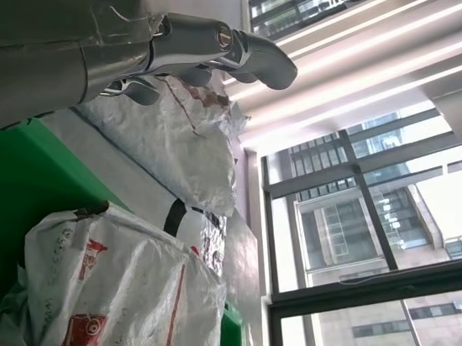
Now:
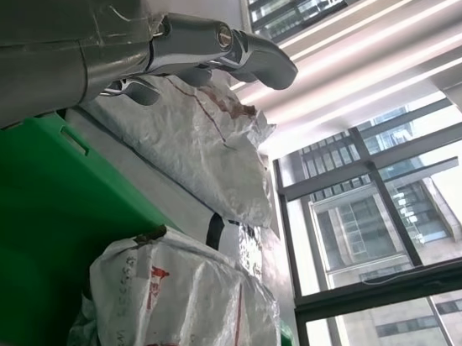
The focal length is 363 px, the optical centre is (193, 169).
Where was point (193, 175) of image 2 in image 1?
[156, 159]
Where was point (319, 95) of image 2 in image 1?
[311, 95]
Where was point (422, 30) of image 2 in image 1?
[416, 38]
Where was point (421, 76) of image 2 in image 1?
[412, 84]
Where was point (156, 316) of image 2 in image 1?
[89, 287]
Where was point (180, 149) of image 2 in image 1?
[144, 132]
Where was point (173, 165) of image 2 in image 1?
[136, 147]
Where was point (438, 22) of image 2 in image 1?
[432, 31]
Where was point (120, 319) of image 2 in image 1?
[49, 287]
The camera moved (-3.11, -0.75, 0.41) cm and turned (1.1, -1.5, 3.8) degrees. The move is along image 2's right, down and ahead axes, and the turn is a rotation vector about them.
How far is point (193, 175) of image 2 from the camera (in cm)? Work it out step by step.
In image 1: (156, 159)
Lens distortion: small
With the camera's turn undone = (156, 159) rotated by (-1.1, 1.5, -3.8) degrees = (165, 168)
Shift in x = 165 - 193 = -28 px
Pixels from centre = 165 - 193 = -28 px
Depth = (focal length × move right - pixels from centre × move ahead) / shift = (363 × (-3.11) - (-28) × 0.41) / (-28) = (-1128.93 - (-11.48)) / (-28) = -1117.45 / (-28) = 39.9 cm
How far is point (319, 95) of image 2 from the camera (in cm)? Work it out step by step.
In image 1: (311, 95)
Lens distortion: small
With the camera's turn undone = (311, 95) rotated by (-1.1, 1.5, -3.8) degrees = (316, 94)
Shift in x = 316 - 319 = -3 px, too small to triangulate
Depth ≈ 378.1 cm
